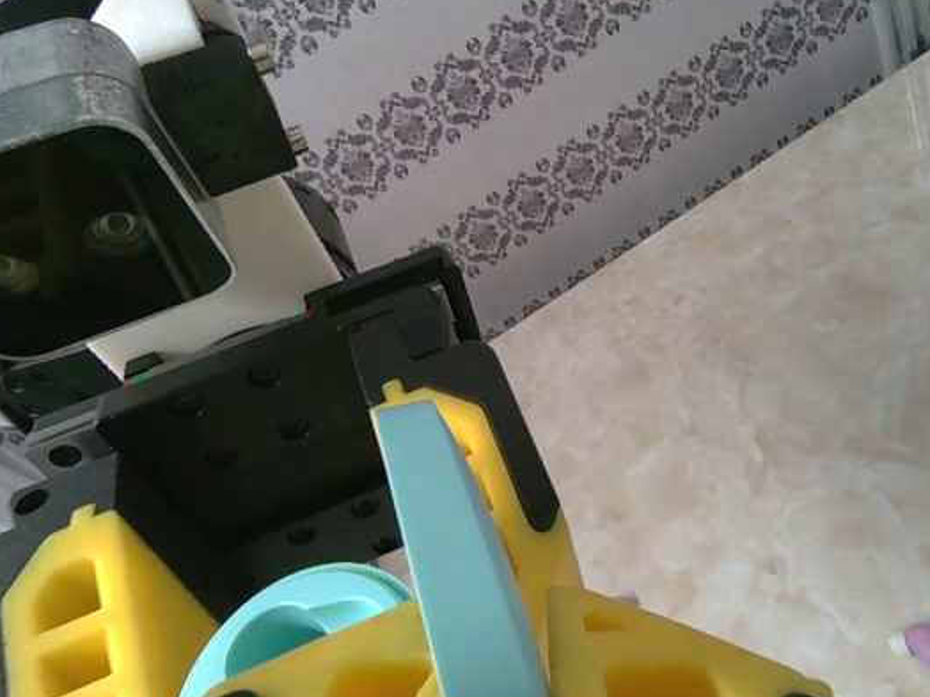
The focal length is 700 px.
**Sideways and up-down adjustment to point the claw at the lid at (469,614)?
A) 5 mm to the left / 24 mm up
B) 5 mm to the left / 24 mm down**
A)

